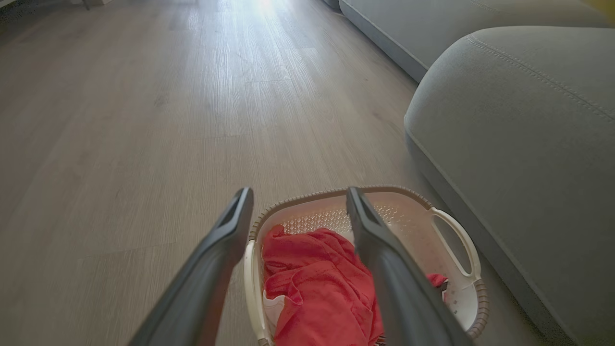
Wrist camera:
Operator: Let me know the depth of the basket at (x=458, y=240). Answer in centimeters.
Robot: 34.9
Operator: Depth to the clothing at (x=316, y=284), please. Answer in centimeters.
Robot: 33.7
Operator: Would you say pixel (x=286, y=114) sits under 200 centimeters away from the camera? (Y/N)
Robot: Y
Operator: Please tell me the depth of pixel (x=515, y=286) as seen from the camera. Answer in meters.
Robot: 0.388
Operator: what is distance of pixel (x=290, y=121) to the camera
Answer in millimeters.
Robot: 775
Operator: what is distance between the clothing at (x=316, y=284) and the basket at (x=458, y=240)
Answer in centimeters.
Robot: 22.3
